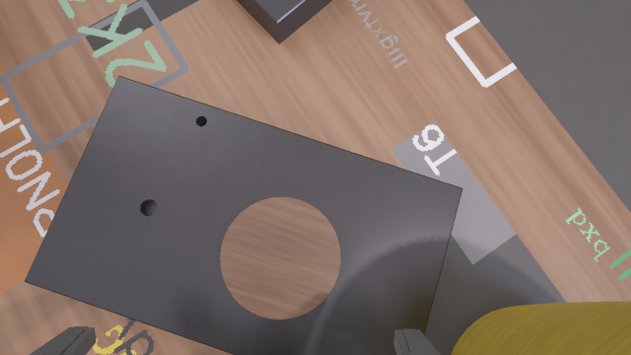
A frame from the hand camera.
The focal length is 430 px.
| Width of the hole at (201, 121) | 0.4 cm |
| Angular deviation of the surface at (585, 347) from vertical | 4° |
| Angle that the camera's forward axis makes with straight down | 12° |
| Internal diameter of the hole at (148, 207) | 0.7 cm |
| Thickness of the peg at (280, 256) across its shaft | 4.3 cm |
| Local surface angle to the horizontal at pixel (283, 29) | 90° |
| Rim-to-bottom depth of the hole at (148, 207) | 0.5 cm |
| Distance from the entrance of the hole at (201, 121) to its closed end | 0.7 cm |
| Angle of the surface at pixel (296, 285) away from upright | 90° |
